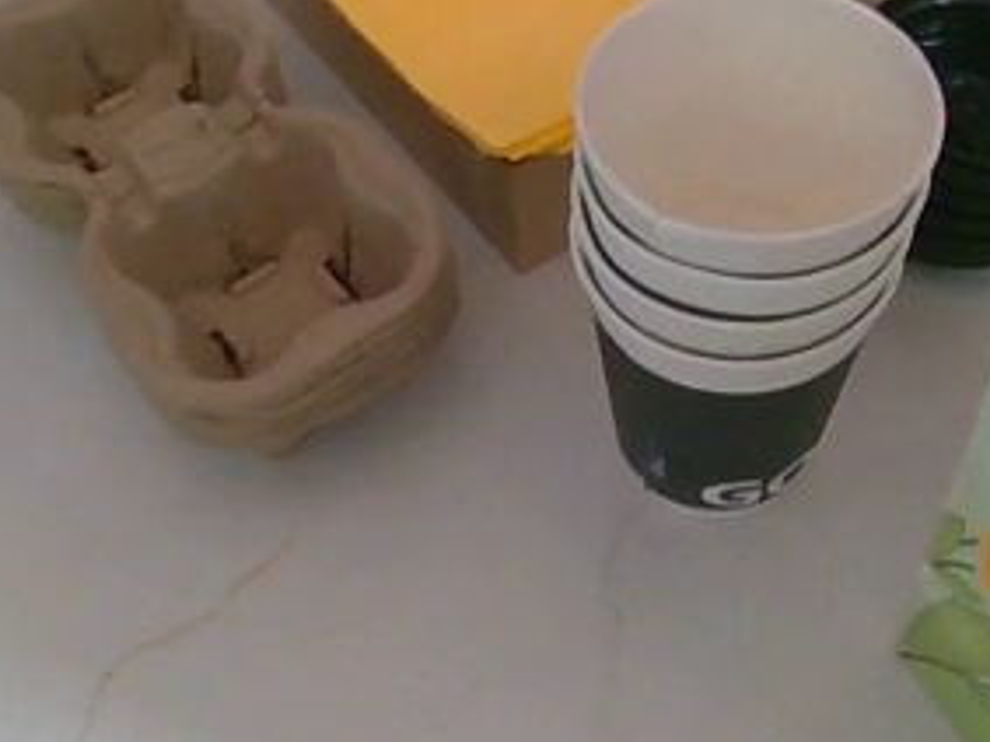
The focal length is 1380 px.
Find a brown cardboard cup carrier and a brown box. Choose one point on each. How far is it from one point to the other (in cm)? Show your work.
Brown cardboard cup carrier: pixel (267, 253), depth ≈ 47.4 cm
Brown box: pixel (515, 201), depth ≈ 46.9 cm
Difference across the image ≈ 8.7 cm
Depth difference = 47.4 - 46.9 = 0.5 cm
Straight-line distance = sqrt(difference across the image^2 + depth difference^2) = sqrt(8.7^2 + 0.5^2) = 8.7 cm
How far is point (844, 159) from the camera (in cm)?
32.2
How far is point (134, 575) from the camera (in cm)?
44.2
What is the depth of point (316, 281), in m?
0.465
